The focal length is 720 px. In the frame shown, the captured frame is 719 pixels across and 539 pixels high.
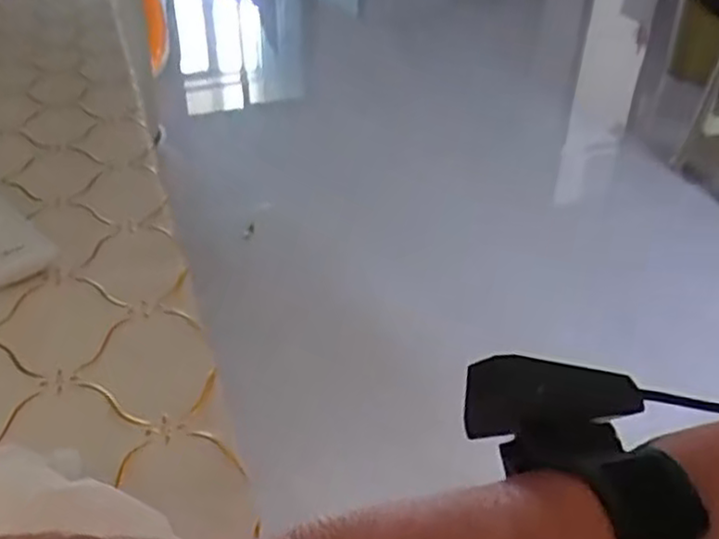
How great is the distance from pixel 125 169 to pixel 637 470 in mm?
466

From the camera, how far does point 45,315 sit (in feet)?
1.407

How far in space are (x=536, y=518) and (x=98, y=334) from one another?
0.916ft

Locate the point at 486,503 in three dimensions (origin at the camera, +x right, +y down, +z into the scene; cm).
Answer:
(4.2, 7.7, 23.8)

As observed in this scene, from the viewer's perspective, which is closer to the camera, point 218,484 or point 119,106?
point 218,484

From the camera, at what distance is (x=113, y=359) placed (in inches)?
15.52

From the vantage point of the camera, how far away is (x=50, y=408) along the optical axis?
37.1 cm

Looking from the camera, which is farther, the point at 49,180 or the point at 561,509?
the point at 49,180

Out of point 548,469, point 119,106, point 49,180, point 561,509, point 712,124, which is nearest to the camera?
point 561,509

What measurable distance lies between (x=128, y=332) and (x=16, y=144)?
300 mm

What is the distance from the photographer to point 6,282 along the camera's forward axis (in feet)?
1.436

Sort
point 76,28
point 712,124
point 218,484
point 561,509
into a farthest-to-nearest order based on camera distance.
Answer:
1. point 712,124
2. point 76,28
3. point 218,484
4. point 561,509

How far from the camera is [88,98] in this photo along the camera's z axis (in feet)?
2.257

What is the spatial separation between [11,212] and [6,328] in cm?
11.5

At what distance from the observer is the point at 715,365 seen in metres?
1.836

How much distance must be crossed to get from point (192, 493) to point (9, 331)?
6.62 inches

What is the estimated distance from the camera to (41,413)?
0.369m

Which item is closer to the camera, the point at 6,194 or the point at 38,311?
the point at 38,311

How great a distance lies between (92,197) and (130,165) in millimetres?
59

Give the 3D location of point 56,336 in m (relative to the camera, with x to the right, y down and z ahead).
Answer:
(-0.179, 0.040, 0.414)

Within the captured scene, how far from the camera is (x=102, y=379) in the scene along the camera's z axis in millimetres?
384

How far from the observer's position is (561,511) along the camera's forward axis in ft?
0.773

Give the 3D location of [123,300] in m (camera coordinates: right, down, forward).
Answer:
(-0.148, 0.019, 0.441)
